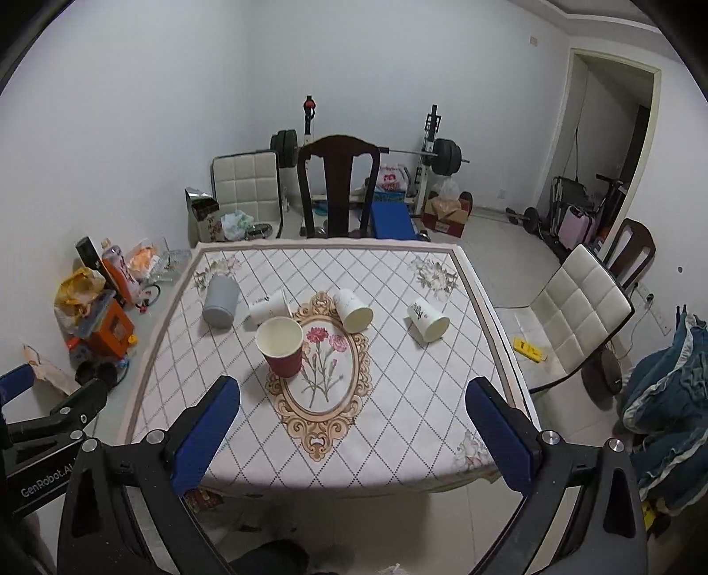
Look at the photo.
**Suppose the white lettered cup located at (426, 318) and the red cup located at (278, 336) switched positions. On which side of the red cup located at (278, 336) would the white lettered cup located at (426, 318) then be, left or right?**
Left.

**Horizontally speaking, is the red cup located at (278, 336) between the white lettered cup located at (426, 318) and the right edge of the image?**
No.

